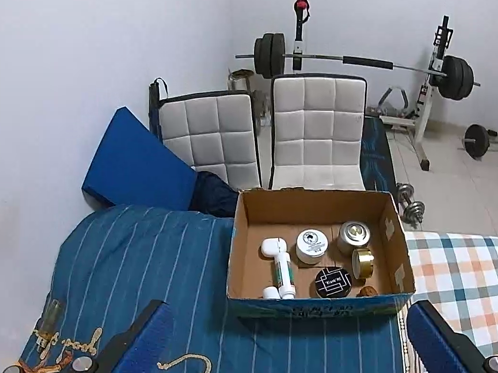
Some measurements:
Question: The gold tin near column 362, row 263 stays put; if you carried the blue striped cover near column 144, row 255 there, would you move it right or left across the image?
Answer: right

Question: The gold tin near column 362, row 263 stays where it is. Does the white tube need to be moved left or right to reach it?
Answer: right

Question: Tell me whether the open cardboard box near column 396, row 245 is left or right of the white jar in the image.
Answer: right

